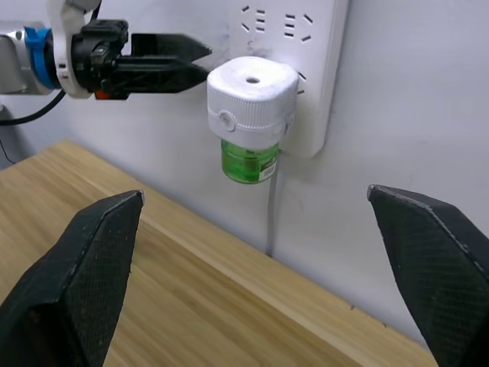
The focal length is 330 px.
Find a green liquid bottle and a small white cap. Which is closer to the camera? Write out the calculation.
Green liquid bottle: pixel (248, 167), depth ≈ 23.6 cm
Small white cap: pixel (252, 89), depth ≈ 20.2 cm
Comparison: 20.2 < 23.6
Closer: small white cap
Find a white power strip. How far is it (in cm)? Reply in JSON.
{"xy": [288, 7], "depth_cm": 22.5}
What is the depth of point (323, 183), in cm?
31.4
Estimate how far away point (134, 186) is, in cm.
53.5
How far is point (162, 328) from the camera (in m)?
0.341
